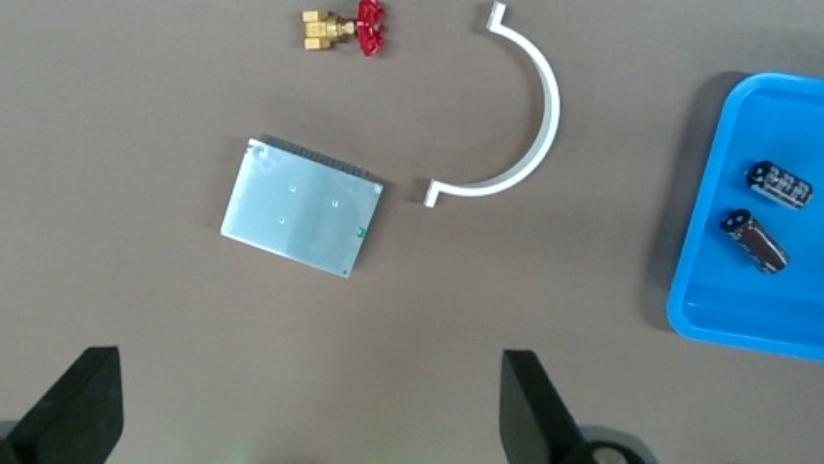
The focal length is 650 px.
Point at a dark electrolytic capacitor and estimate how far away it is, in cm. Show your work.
Position in the image: (741, 227)
Endpoints: (729, 213), (782, 269)
Size in the image = √((782 - 729)² + (269 - 213)²) = 77 px
True size ≈ 7.1 cm
Distance = focal length × true size / size in the image = 650 × 7.1 / 77 = 59.9 cm
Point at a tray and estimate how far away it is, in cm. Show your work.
Position in the image: (813, 310)
Endpoints: (769, 352), (814, 78)
Size in the image = √((814 - 769)² + (352 - 78)²) = 278 px
True size ≈ 26.6 cm
Distance = focal length × true size / size in the image = 650 × 26.6 / 278 = 62.2 cm
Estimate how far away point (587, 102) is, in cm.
60.6
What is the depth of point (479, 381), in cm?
67.1
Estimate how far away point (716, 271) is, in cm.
63.3
